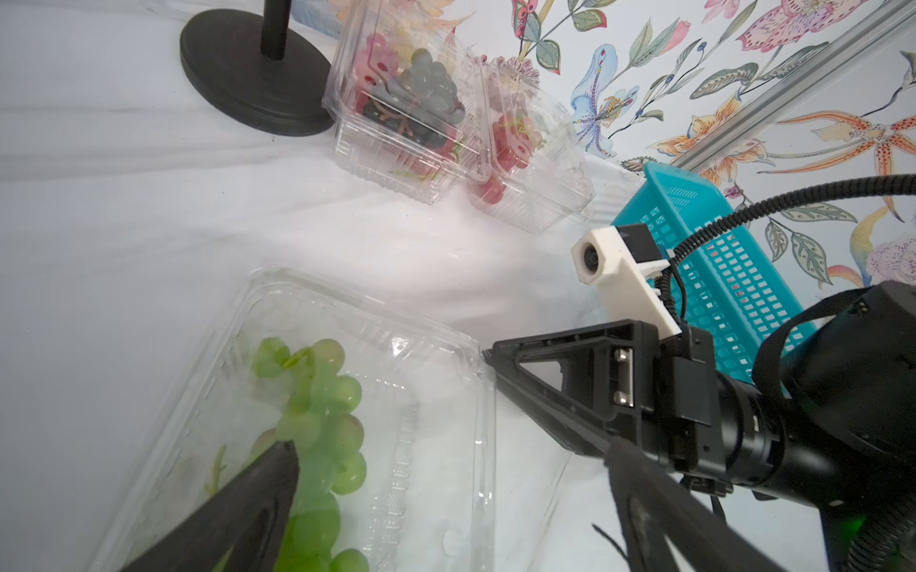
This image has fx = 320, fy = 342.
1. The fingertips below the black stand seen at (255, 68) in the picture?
Yes.
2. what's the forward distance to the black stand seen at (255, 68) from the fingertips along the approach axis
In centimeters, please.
About 21.5 cm.
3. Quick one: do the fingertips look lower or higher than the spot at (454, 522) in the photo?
Higher.
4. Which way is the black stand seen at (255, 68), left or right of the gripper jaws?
Left.
